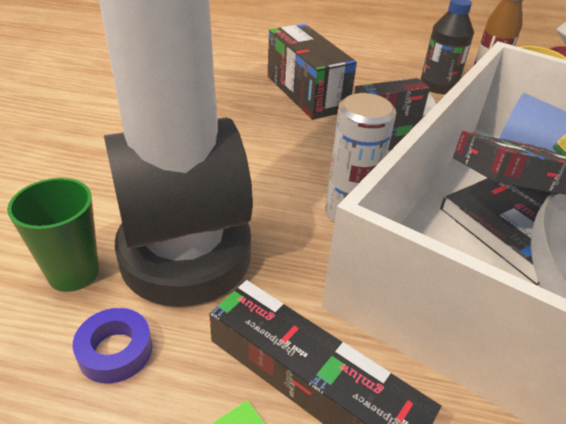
Give the depth of the cup at [64, 240] relative to the camera. Use cm. Answer in JSON. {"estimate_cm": 41.3}
I need to know if the bottle at [448, 48] is closer than 140 cm to the camera. Answer in JSON. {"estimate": true}
In terms of depth, which comes first from the camera: the spot at pixel [561, 50] or the spot at pixel [164, 193]? Answer in JSON. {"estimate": "spot at pixel [164, 193]"}
Compute the depth of the box at [512, 162] in camera coordinates. Use cm. Answer in JSON. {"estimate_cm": 42.2}
Is the gap between the camera and the spot at pixel [338, 223] smaller than 17 cm? Answer in JSON. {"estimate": false}
